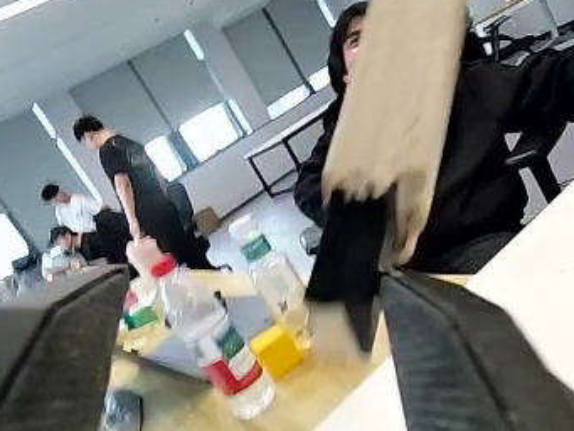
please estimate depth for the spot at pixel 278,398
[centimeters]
62.3 cm.
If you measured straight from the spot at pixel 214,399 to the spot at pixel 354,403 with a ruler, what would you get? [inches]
10.7 in.
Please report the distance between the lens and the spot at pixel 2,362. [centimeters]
5.9 cm.
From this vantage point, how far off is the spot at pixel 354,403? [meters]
0.505 m.
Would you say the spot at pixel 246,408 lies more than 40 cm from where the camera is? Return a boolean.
True
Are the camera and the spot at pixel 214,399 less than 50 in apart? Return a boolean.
True
